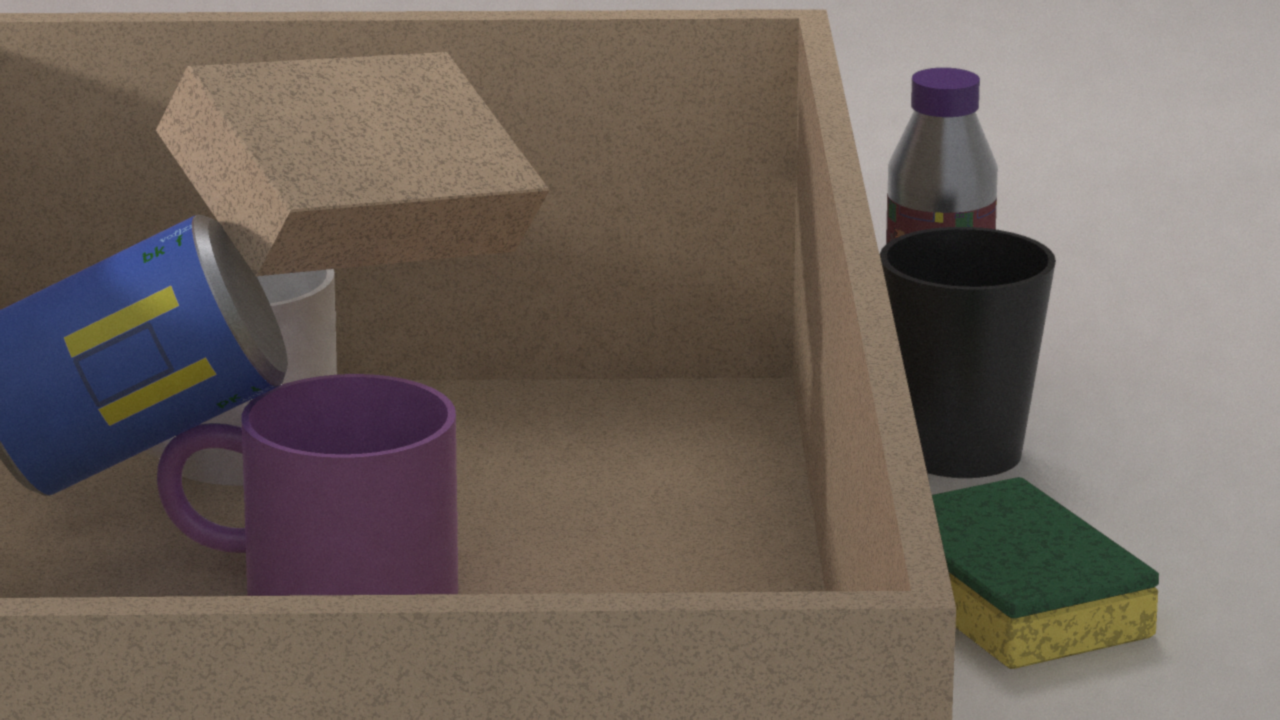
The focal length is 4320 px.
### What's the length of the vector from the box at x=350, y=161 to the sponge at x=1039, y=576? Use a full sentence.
A string stretched from the box at x=350, y=161 to the sponge at x=1039, y=576 would measure 0.32 metres.

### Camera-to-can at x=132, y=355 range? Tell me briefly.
The can at x=132, y=355 sits 1.65 metres from the camera.

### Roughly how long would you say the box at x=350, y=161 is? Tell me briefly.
Lengthwise, the box at x=350, y=161 comes in at around 0.14 metres.

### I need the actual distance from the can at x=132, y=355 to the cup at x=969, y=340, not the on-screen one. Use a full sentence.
A string stretched from the can at x=132, y=355 to the cup at x=969, y=340 would measure 0.36 metres.

